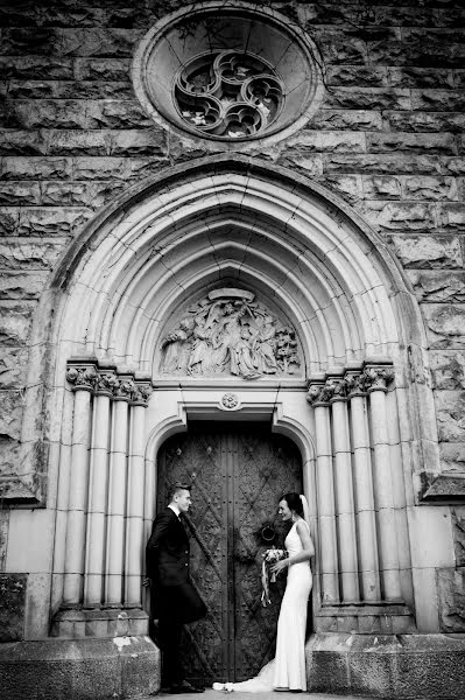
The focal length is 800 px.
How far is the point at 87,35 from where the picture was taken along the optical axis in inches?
342

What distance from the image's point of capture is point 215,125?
29.1ft

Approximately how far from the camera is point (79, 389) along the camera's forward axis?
745 centimetres

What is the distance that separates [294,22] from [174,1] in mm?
1364

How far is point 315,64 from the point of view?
8812 millimetres

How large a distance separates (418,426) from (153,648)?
3069 millimetres

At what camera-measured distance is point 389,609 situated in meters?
6.95

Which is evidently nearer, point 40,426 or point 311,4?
point 40,426

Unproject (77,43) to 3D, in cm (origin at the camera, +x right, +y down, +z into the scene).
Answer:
(-167, -330, 863)

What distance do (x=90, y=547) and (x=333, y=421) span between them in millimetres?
2603

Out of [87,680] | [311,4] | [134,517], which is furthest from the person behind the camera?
[311,4]

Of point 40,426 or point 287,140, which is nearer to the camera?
point 40,426

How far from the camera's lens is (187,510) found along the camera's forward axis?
25.8 feet

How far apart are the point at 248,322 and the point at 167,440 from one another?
155 cm

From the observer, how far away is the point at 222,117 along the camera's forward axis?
8.96 metres

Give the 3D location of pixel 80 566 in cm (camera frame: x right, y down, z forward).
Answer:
(-134, 191, 705)

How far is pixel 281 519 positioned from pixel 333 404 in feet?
4.46

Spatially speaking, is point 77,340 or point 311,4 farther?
point 311,4

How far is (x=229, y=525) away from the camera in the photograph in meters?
8.19

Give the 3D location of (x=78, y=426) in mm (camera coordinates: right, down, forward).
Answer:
(-1419, 704, 7383)

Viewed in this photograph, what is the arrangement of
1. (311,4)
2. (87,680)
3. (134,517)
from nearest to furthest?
1. (87,680)
2. (134,517)
3. (311,4)

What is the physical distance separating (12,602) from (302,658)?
257 cm

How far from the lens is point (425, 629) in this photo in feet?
22.4
